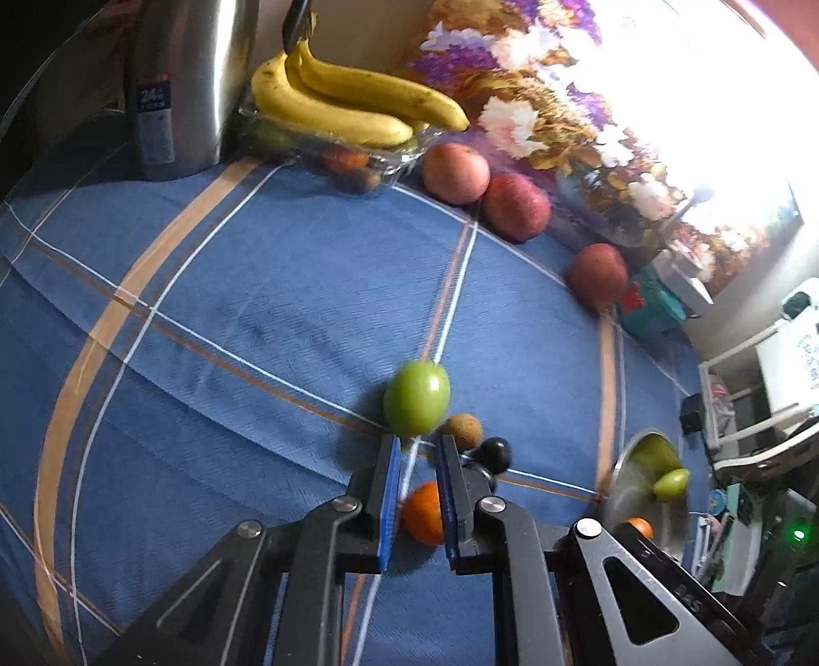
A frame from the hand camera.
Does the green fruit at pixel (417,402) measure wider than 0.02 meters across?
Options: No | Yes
Yes
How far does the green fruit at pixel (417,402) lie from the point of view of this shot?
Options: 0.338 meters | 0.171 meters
0.171 meters
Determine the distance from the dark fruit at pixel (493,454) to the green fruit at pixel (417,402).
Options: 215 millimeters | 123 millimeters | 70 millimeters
70 millimeters
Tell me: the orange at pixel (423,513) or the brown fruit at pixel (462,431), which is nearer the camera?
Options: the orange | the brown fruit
the orange
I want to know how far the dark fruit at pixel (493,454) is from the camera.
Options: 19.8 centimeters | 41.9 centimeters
19.8 centimeters
